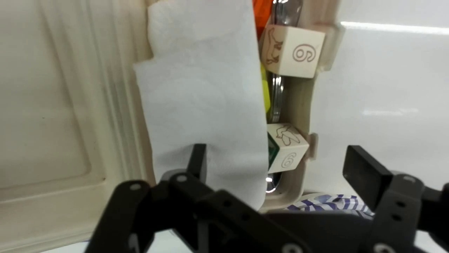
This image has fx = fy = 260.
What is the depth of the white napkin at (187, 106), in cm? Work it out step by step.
Physical size ≈ 7.1 cm
Edge pixels: (144, 112), (262, 98)
Size in pixels = sqrt((262 - 144)^2 + (112 - 98)^2) = 119 px
Depth = focal length * physical size / size in pixels = 260 * 7.1 / 119 = 15.5 cm
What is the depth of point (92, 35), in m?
0.165
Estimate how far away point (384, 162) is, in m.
0.279
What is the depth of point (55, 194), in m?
0.224
